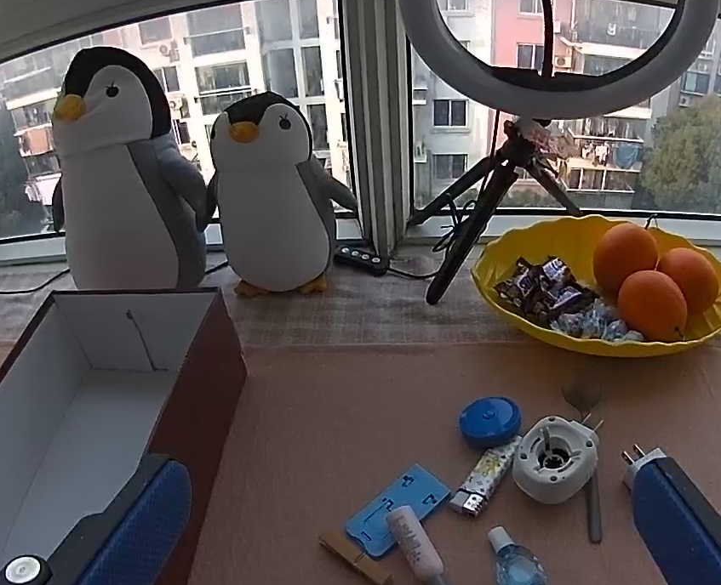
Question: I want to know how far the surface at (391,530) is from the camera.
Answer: Roughly 13.4in.

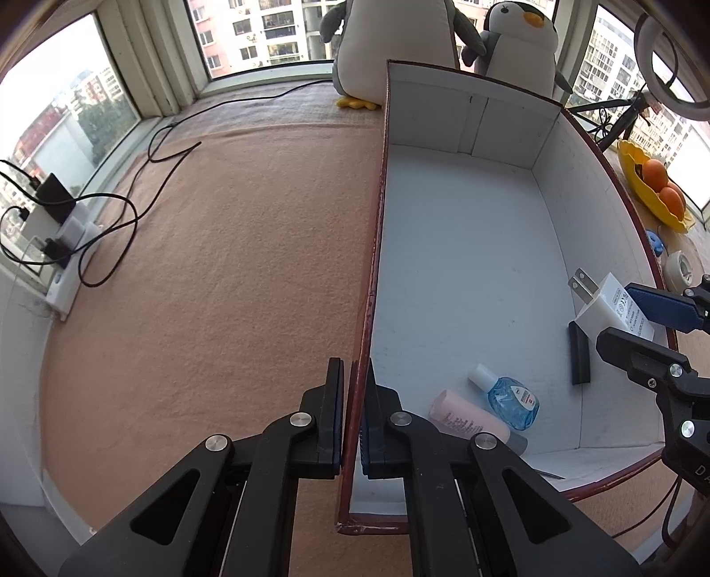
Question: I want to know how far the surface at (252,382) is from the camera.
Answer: Roughly 6.9in.

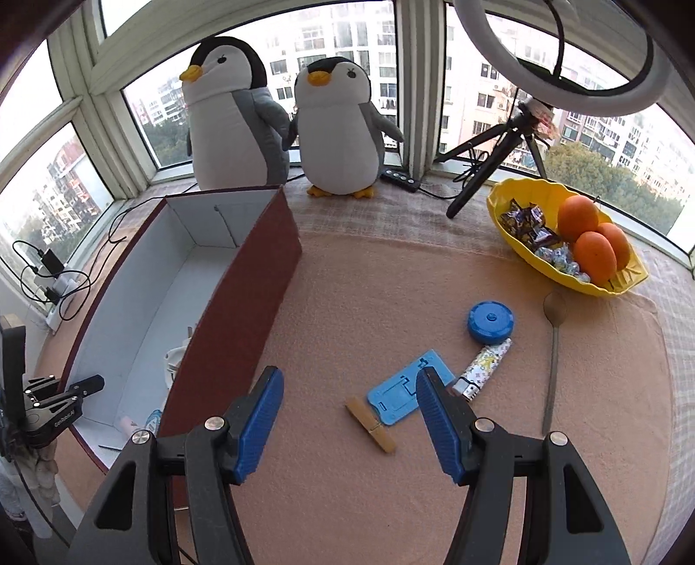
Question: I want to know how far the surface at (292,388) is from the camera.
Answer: Roughly 9.7in.

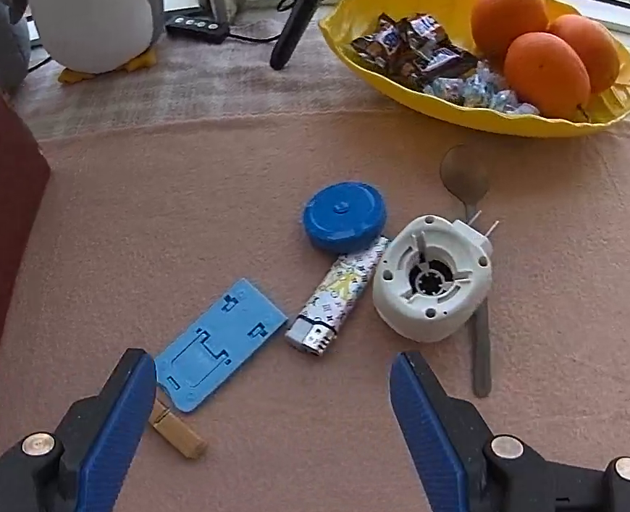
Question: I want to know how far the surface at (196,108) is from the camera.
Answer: Roughly 13.6in.

